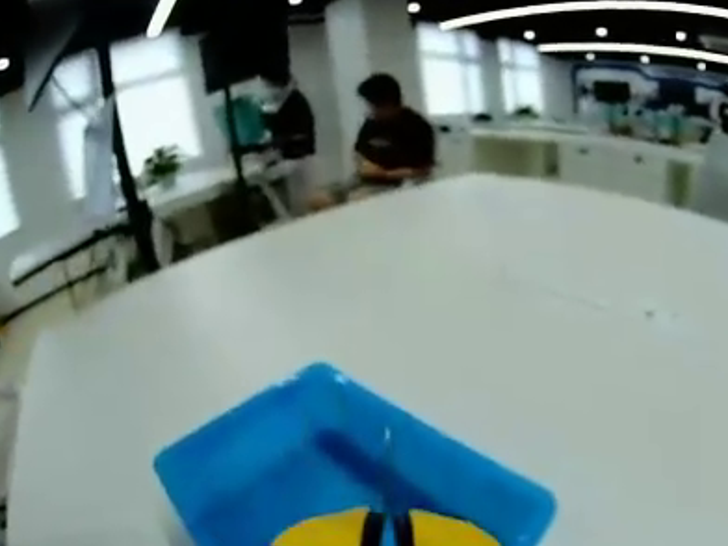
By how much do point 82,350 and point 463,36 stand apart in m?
5.504

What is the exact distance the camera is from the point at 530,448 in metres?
0.212

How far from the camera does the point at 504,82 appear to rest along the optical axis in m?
4.944

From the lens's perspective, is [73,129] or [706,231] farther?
[73,129]

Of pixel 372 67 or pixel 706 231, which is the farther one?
pixel 372 67

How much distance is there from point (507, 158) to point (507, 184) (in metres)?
2.277

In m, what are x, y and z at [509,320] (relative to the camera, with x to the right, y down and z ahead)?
(0.138, 0.043, 0.354)

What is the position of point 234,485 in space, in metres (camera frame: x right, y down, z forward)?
(-0.080, 0.125, 0.202)

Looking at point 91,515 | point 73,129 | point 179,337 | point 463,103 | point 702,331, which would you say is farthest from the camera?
point 463,103

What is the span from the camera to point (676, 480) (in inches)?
6.15

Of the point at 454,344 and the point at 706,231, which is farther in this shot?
the point at 706,231

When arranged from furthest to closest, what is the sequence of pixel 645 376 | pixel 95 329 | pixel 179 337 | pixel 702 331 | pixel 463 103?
pixel 463 103 > pixel 95 329 > pixel 179 337 > pixel 702 331 > pixel 645 376

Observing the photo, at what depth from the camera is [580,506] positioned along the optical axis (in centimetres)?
16.4

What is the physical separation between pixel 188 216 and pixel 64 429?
2.415 meters

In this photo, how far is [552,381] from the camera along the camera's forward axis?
26.6cm

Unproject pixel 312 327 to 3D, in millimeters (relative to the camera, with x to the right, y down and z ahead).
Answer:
(-52, 55, 392)

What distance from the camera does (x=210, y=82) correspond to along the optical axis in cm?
160.9

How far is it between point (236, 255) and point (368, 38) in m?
3.212

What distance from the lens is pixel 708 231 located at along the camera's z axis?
1.752 feet

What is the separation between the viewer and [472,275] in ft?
1.502

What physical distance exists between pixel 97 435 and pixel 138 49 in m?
3.915

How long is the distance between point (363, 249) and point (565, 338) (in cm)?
34.2

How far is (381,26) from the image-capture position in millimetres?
3131
